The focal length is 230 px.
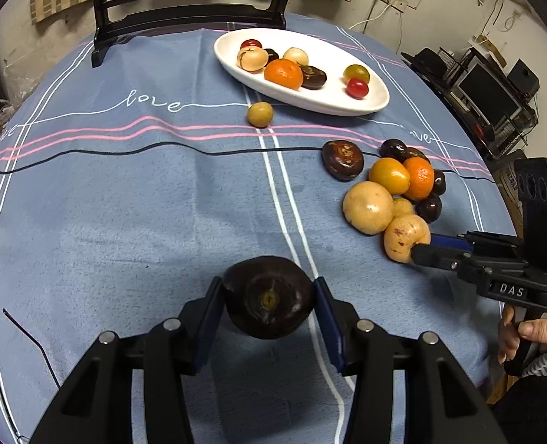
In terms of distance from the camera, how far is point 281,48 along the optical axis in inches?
11.82

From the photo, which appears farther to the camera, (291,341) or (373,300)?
(373,300)

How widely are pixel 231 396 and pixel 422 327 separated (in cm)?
16.4

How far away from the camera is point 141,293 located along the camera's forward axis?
123 millimetres

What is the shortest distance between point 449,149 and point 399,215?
0.265 metres

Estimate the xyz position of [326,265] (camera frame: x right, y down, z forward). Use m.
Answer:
(0.040, 0.032, 0.164)

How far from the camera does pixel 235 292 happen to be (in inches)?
4.14

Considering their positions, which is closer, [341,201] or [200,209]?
[200,209]

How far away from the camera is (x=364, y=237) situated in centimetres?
18.5

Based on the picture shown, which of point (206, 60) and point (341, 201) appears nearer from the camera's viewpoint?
point (341, 201)

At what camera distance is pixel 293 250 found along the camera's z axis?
16.3 centimetres

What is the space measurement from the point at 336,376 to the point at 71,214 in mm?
229

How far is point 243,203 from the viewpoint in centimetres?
17.2

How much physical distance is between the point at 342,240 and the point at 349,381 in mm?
110

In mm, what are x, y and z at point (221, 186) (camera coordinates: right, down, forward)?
(-40, -27, 173)

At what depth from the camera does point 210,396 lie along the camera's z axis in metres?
0.104

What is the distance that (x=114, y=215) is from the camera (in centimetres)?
13.7

